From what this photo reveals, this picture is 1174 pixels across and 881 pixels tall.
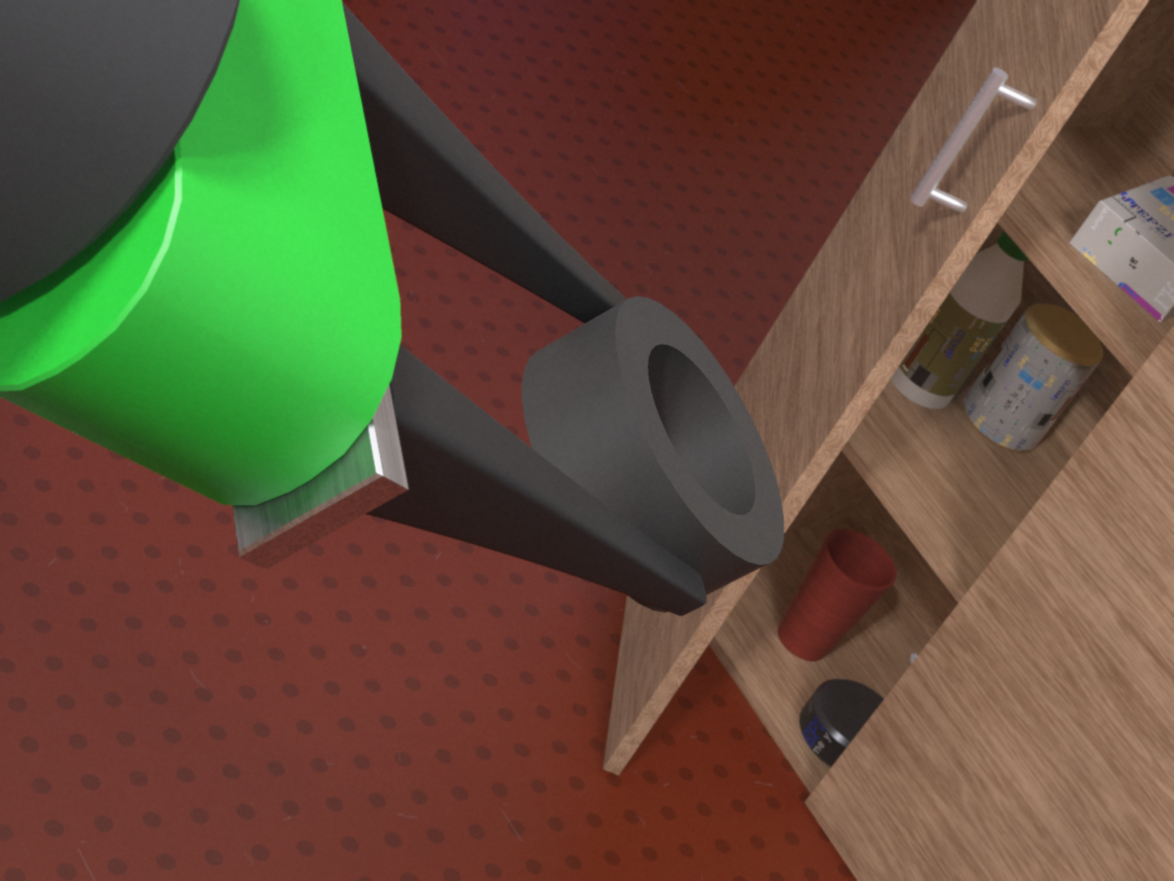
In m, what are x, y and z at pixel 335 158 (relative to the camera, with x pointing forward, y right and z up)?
(0.278, -0.032, 0.035)

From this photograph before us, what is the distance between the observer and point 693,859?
5.715 ft

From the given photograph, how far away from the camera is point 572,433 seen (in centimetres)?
35.4

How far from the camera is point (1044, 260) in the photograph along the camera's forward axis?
1622mm

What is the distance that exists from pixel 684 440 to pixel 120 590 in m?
1.359

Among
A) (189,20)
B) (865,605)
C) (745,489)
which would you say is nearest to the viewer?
(189,20)

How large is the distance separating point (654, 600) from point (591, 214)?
2.033 metres

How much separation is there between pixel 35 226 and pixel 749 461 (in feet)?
0.559

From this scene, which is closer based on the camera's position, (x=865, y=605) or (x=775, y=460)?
(x=775, y=460)

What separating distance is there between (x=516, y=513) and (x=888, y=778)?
4.902 ft

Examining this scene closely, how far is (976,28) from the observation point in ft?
5.265

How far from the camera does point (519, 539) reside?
321 mm

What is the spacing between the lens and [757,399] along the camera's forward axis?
5.825ft

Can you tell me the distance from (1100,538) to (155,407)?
1396 mm

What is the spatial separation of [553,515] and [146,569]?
4.741 feet

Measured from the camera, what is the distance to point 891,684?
198.8cm

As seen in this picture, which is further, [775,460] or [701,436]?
[775,460]

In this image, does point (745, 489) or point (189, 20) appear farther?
point (745, 489)

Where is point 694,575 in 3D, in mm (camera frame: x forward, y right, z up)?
(356, 17, -22)

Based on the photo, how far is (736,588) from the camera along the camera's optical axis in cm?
163.9

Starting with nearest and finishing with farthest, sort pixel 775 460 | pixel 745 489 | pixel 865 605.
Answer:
pixel 745 489 → pixel 775 460 → pixel 865 605

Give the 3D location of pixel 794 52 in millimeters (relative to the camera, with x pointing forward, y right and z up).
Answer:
(2859, 268, 500)

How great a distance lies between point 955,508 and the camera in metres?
1.784
